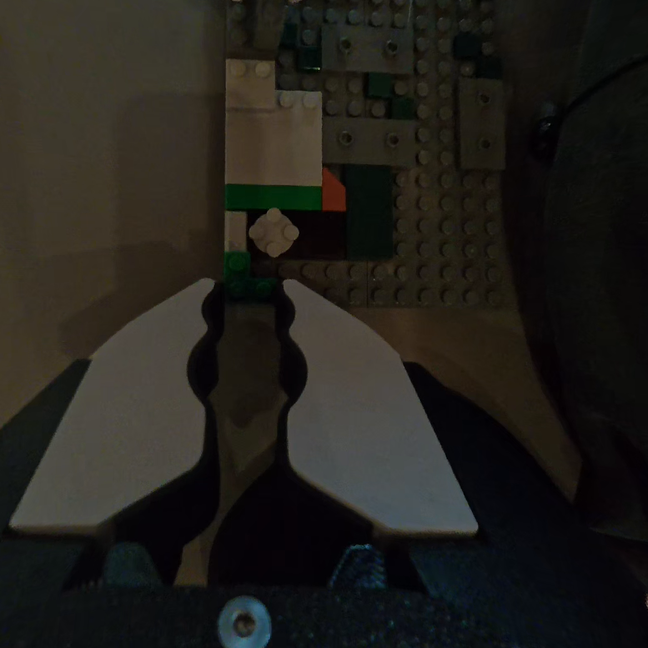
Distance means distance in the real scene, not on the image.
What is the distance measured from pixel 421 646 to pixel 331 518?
0.021 m

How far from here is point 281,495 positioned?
15.4cm

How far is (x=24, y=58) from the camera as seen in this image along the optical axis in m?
0.134

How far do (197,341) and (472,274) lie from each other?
117 mm

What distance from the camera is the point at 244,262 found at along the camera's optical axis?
0.458 ft

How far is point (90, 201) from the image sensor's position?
5.57 inches

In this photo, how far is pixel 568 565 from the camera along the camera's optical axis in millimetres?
66

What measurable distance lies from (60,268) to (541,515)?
5.79 inches

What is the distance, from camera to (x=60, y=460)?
66 mm

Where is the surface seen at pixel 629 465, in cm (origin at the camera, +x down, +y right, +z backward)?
(4.8, 10.1, -17.6)

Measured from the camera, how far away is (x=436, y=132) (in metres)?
0.171

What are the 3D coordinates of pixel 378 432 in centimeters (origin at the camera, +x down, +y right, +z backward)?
(1.9, 0.8, -8.1)

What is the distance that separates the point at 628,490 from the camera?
0.600 feet

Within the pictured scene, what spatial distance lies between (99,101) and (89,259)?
54mm

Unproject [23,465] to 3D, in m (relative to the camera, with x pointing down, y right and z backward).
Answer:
(0.022, -0.048, -0.064)

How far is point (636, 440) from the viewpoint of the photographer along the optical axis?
164mm

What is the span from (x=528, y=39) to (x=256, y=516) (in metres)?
0.201
